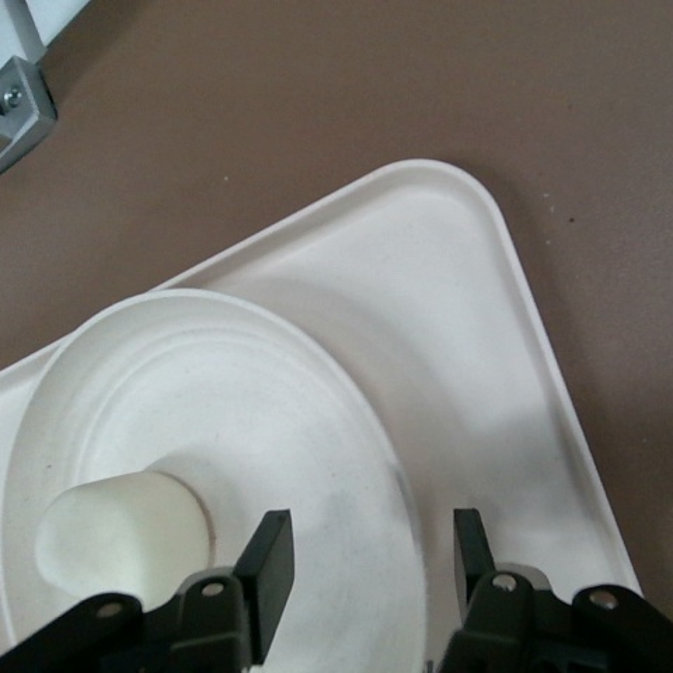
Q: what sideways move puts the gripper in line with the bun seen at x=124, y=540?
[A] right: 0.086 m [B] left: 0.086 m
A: B
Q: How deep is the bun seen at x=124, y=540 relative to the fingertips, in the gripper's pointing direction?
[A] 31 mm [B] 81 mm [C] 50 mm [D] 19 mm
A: D
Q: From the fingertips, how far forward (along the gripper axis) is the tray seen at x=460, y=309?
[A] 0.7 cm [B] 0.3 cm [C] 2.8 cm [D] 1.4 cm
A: C
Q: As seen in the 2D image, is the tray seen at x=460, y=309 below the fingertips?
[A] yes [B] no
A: B
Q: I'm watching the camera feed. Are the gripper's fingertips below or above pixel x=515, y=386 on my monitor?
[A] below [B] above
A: A
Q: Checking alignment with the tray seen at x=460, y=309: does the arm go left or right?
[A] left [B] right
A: B
